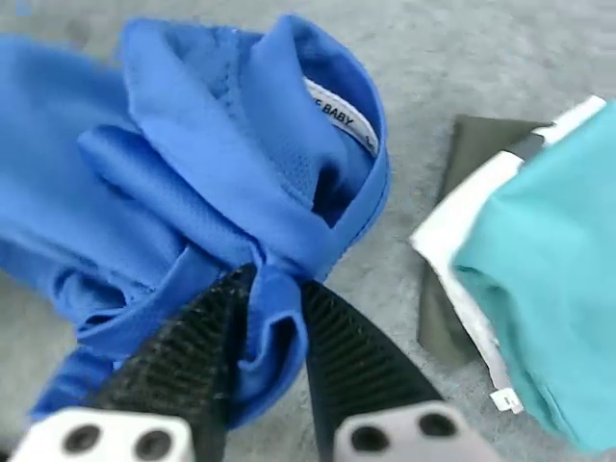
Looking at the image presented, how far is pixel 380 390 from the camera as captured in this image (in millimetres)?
89

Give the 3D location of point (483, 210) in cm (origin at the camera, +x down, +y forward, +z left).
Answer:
(-0.9, 24.5, -10.2)

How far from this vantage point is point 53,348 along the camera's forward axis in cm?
27.7

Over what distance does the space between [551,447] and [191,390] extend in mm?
345

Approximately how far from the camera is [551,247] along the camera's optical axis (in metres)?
0.24

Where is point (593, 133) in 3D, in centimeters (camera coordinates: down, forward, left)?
(-5.1, 24.1, -16.0)

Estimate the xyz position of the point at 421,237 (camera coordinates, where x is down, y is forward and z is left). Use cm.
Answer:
(0.7, 25.5, -6.9)

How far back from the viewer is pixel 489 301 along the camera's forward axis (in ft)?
0.80

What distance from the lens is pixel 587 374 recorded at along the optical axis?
0.818 ft

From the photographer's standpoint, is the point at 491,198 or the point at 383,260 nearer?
the point at 491,198

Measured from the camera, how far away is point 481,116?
0.907 feet

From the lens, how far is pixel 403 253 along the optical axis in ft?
0.96

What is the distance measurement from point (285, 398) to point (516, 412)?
0.16 meters

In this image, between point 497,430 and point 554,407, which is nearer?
point 554,407

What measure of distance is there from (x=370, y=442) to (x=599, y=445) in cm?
25.7

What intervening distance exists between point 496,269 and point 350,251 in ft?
0.31

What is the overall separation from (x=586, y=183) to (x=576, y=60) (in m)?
0.10

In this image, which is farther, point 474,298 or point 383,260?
point 383,260

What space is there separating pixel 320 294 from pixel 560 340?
181 mm

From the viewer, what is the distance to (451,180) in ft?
0.91

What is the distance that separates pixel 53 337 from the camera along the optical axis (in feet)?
0.91
